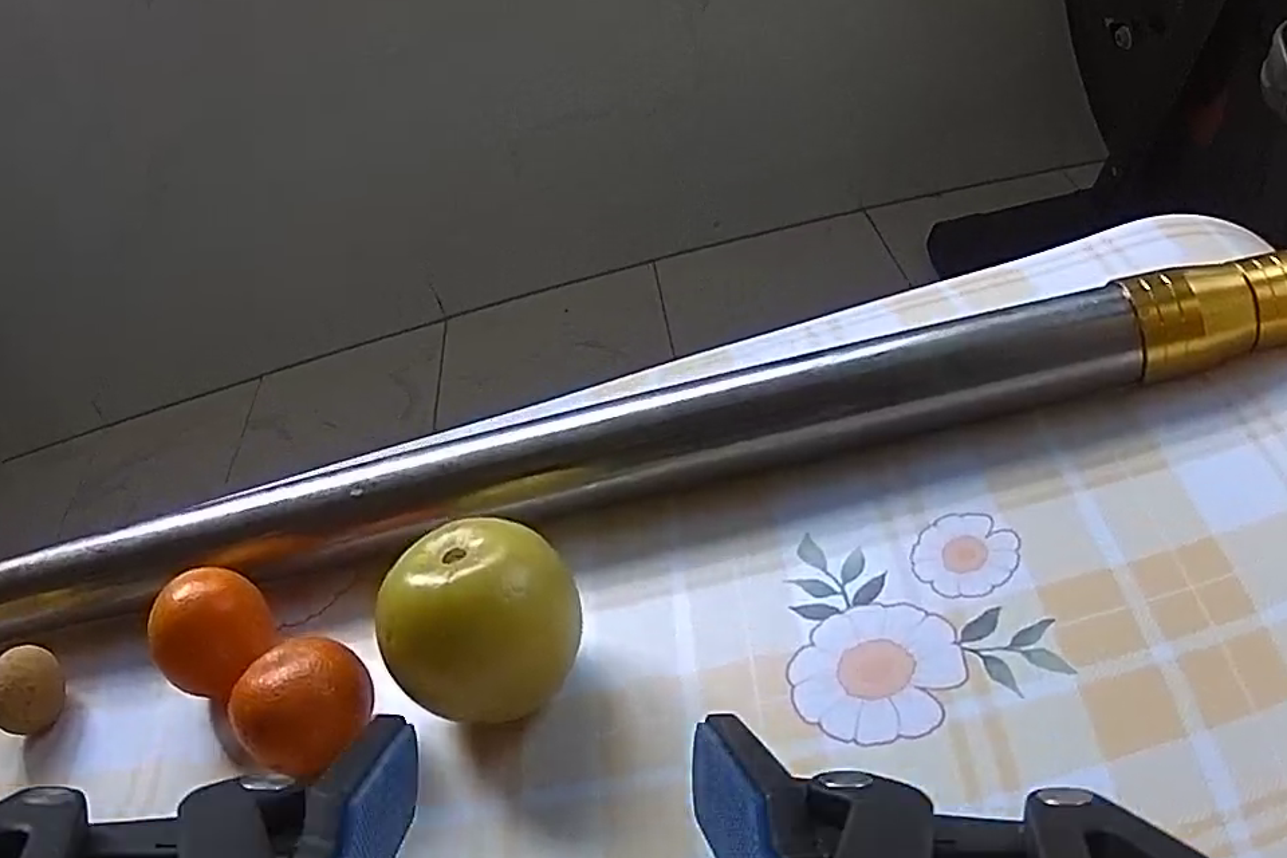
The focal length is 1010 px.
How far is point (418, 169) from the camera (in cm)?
124.3
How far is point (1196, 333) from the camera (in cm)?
23.1
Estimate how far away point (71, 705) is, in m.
0.289
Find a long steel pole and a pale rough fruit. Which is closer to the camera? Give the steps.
Long steel pole: pixel (1161, 321), depth ≈ 23.1 cm
Pale rough fruit: pixel (22, 703), depth ≈ 27.4 cm
Comparison: 23.1 < 27.4
Closer: long steel pole
